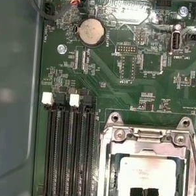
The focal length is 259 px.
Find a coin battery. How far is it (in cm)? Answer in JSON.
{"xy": [92, 32], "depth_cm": 19.9}
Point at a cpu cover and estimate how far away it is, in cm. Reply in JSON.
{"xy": [145, 133], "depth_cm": 19.7}
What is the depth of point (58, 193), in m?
0.20
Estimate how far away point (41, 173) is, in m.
0.20
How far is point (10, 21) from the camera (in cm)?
16.0
